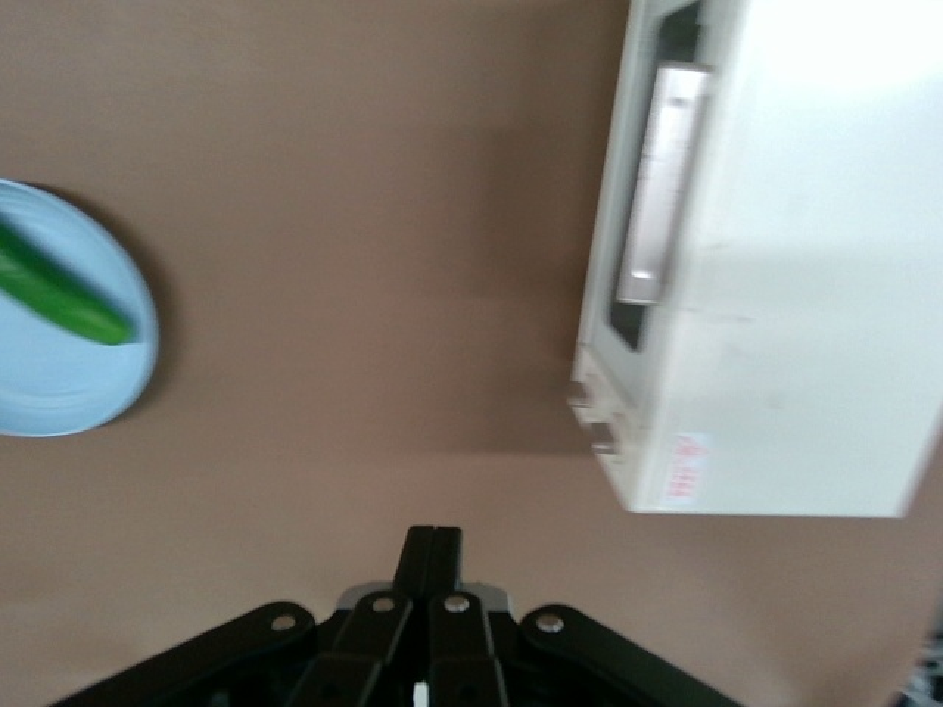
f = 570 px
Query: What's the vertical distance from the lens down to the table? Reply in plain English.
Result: The camera is 0.509 meters above the table.
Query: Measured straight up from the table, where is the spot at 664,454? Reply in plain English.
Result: Relative to the table, the height of the spot at 664,454 is 0.206 meters.
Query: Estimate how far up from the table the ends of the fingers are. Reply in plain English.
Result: To bring its tips level with the table, the hand must descend 0.384 meters.
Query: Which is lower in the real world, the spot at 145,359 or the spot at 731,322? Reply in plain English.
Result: Of the spot at 145,359 and the spot at 731,322, the spot at 145,359 is lower.
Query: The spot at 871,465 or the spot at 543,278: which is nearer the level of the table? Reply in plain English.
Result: The one that's lower is the spot at 543,278.
